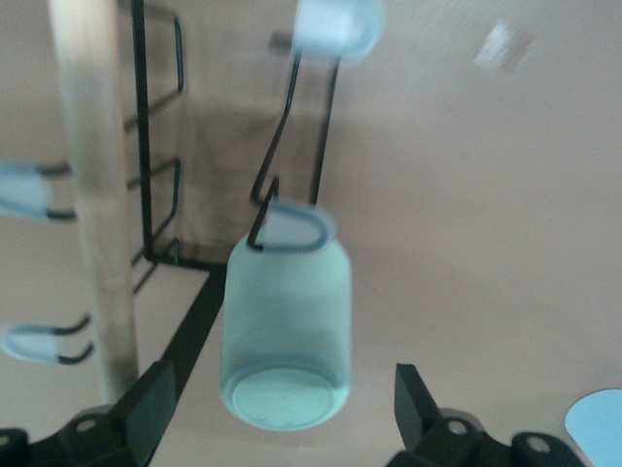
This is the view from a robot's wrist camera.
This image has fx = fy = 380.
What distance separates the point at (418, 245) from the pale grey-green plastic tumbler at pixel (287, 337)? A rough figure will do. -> roughly 160 millimeters
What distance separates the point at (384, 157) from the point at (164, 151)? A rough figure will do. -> roughly 159 millimeters
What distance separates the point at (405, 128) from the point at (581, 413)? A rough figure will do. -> roughly 324 millimeters
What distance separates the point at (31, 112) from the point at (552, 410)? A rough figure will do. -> roughly 513 millimeters
